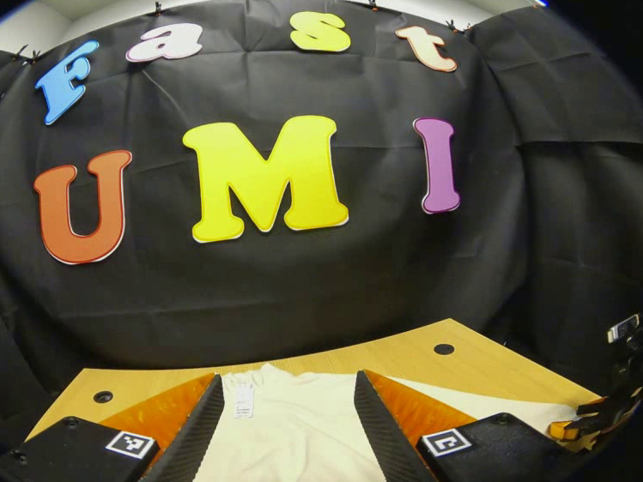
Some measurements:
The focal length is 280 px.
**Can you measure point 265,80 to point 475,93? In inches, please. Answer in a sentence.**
Point 265,80 and point 475,93 sit about 23.6 in from each other.

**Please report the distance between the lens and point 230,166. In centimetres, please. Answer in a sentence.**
The estimated depth of point 230,166 from the camera is 51.7 cm.

